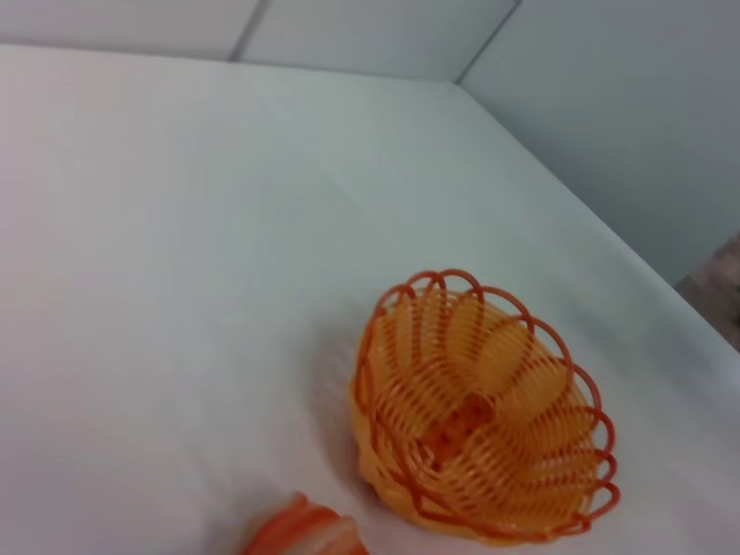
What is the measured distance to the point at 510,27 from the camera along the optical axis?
80.2cm

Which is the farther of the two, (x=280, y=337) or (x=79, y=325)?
(x=280, y=337)

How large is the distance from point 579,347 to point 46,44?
0.406 m

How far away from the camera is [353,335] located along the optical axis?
372mm

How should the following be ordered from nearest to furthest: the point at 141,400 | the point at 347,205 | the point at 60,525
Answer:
the point at 60,525
the point at 141,400
the point at 347,205

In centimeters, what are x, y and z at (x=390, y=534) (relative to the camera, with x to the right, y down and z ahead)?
(1.2, 10.5, 29.3)

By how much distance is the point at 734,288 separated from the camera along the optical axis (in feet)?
9.328

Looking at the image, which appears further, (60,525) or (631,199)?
(631,199)

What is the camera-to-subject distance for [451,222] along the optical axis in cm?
55.0

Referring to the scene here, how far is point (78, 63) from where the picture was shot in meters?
0.399

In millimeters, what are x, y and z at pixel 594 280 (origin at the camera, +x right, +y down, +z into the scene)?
(213, 0, 648)

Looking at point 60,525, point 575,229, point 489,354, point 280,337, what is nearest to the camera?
point 60,525

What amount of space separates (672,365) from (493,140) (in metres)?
0.300

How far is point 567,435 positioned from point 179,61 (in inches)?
13.24

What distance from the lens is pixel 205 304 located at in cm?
32.3

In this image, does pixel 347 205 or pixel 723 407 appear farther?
pixel 723 407

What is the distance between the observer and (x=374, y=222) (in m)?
0.473

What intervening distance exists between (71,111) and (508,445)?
11.11 inches

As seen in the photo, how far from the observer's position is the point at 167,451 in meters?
0.258

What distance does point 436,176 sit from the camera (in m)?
0.598

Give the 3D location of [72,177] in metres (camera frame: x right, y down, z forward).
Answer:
(-0.134, -0.048, 0.330)

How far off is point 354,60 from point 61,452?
489mm

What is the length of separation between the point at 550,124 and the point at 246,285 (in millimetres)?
570
